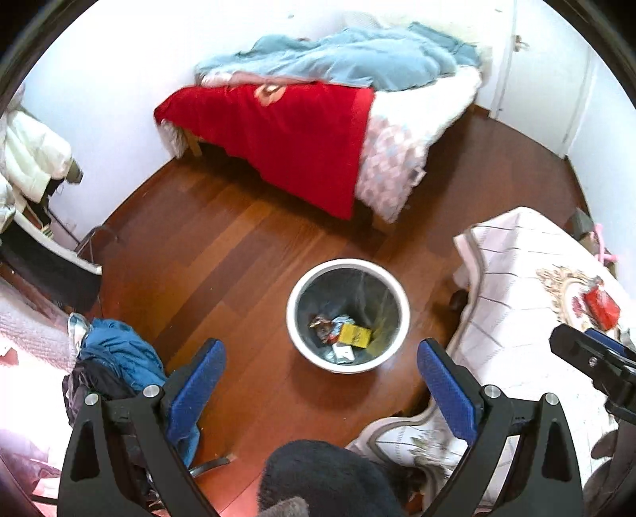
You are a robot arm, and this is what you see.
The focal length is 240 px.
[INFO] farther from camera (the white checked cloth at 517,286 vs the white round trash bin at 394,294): white round trash bin
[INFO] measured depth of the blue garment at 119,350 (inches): 20.4
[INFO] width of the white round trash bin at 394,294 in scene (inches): 9.9
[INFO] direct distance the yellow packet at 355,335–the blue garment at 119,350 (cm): 71.4
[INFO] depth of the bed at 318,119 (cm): 63.8
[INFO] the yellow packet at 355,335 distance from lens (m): 0.657
